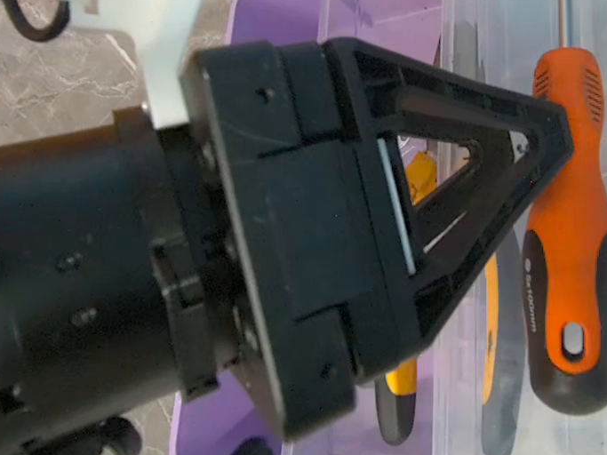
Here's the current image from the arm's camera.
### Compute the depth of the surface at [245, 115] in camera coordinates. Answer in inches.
Close to 4.4 in.

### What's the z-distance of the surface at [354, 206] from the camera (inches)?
Estimated at 4.8 in.

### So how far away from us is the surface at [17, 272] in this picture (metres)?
Roughly 0.119 m from the viewpoint.

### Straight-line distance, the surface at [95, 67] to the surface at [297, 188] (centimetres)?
Straight line: 52.3 cm.

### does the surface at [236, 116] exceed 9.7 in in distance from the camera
No

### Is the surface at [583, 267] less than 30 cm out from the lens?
Yes

